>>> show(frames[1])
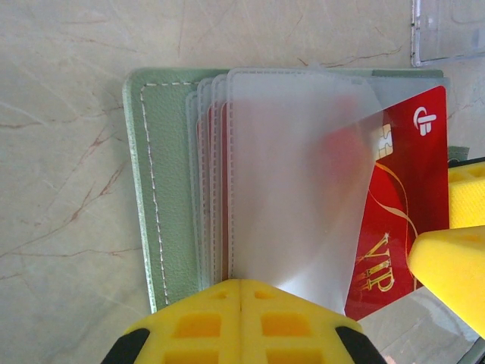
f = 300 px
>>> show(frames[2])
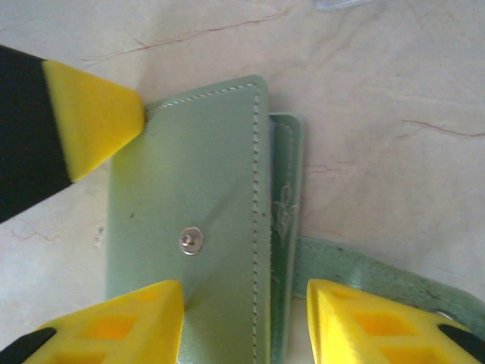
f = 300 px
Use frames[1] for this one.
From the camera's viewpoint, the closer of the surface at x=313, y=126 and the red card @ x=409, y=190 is the surface at x=313, y=126.
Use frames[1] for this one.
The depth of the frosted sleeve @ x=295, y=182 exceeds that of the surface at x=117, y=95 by 0.02 meters.
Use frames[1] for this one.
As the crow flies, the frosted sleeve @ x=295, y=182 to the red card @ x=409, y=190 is 0.05 meters.
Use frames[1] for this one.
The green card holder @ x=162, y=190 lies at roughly 0.08 meters from the camera.
